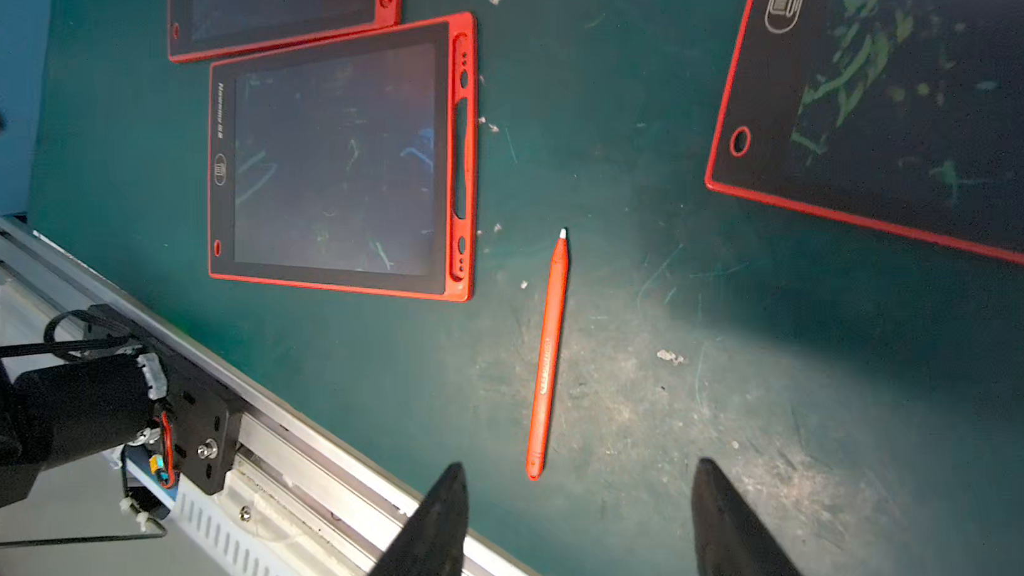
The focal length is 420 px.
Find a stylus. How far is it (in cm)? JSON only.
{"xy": [559, 268], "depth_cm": 21.2}
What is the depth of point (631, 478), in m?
0.20
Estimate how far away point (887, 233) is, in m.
0.16
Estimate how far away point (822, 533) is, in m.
0.17
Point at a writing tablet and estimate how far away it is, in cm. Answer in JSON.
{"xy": [341, 174], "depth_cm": 26.4}
